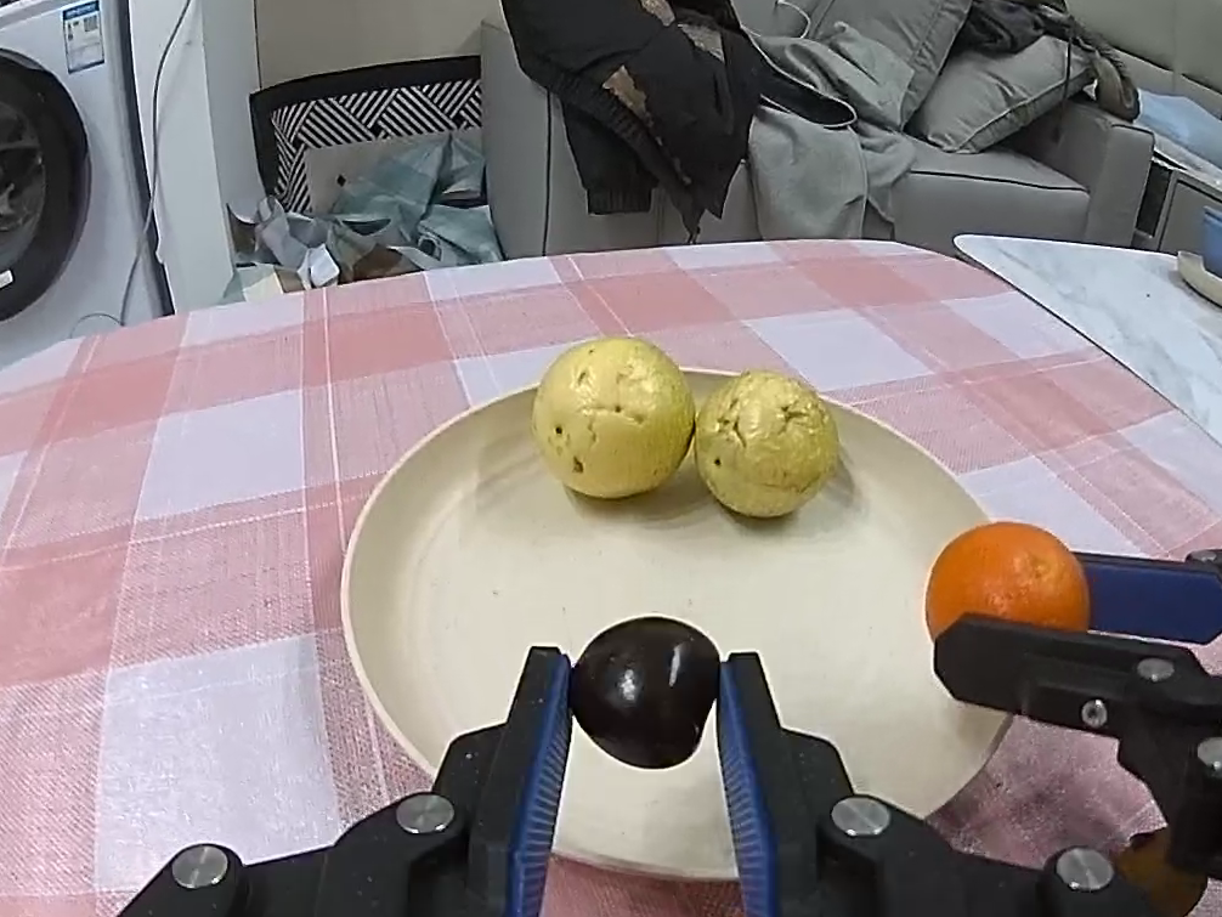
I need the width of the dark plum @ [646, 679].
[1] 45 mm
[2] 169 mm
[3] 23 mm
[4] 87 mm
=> 3
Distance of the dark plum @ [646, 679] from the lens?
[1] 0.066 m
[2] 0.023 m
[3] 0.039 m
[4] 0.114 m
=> 4
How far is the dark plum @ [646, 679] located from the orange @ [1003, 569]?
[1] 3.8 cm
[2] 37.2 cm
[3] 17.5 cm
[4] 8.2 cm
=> 4
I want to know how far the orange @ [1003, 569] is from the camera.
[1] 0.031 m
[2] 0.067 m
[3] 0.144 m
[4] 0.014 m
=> 3
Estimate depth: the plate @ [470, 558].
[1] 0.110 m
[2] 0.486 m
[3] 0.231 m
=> 3
